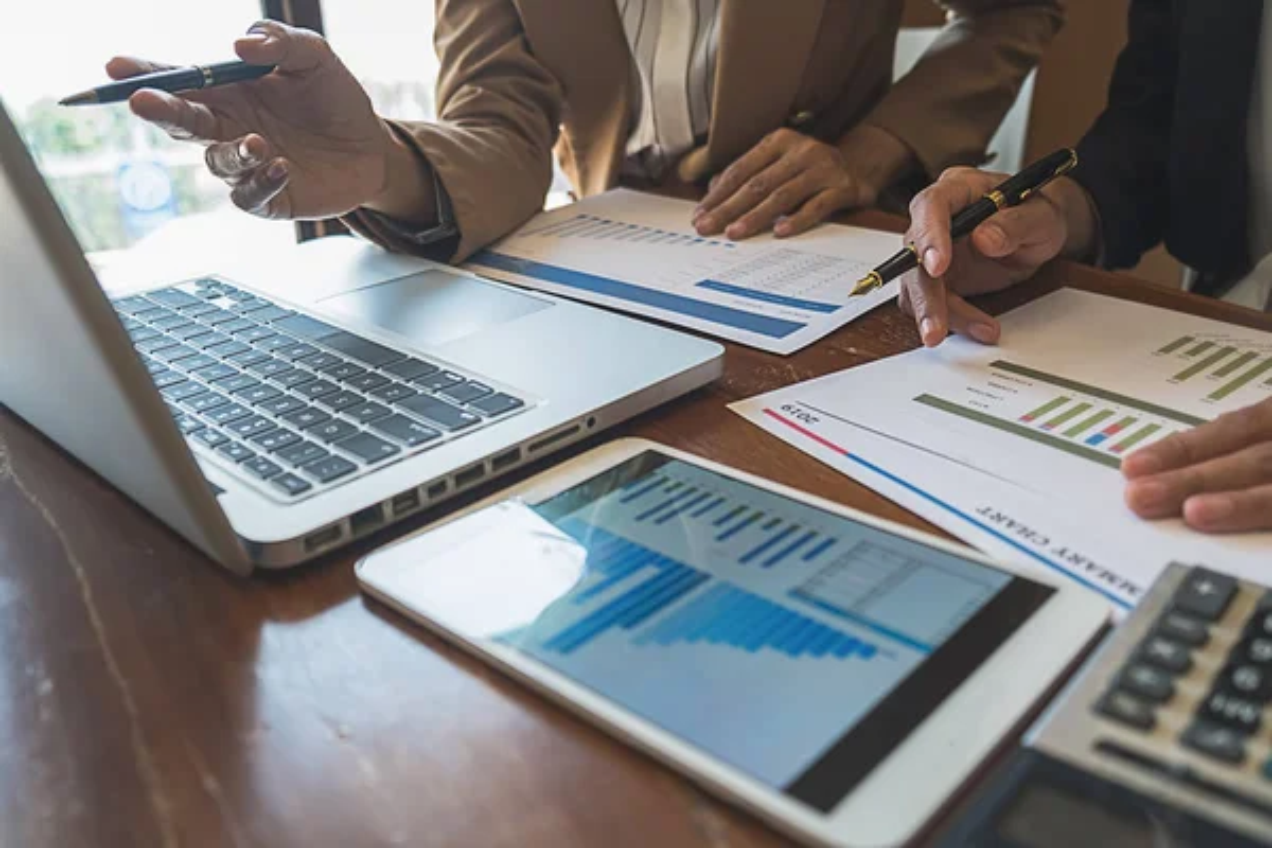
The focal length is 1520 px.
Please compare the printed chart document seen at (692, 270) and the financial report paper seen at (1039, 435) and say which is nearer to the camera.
The financial report paper
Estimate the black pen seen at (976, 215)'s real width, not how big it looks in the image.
1.1 cm
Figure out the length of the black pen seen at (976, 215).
13.8 cm
